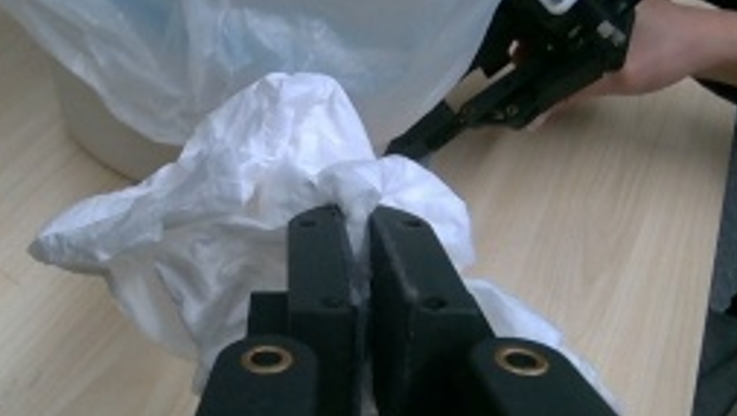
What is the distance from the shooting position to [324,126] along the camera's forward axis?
14.4 cm

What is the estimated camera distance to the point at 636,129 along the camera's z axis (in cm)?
46.7

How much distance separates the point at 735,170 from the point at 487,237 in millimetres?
1421

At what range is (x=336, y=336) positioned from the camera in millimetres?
79

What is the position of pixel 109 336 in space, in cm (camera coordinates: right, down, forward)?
(-11.9, 5.9, 27.7)

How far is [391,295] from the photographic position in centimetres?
8.8

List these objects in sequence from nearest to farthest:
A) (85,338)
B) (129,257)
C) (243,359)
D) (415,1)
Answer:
(243,359) < (129,257) < (415,1) < (85,338)

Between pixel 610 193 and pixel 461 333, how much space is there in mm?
372

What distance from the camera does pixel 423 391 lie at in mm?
80

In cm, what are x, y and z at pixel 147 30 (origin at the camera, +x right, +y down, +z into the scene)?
(-7.3, -5.9, 20.3)

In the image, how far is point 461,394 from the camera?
0.074 meters

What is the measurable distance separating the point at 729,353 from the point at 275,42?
46.4 centimetres

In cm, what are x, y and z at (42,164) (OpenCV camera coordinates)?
(-17.3, -2.3, 31.8)

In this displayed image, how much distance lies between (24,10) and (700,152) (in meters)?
0.439

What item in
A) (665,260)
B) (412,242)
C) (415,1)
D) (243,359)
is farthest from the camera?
(665,260)

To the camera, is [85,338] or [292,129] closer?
[292,129]

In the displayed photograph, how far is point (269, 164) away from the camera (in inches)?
5.13

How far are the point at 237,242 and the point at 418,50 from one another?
12.1 cm

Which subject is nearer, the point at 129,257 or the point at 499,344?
the point at 499,344

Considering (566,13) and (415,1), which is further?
(566,13)

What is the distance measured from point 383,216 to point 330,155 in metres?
0.035

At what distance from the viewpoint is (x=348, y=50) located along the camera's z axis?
0.693 feet

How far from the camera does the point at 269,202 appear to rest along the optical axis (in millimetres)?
127
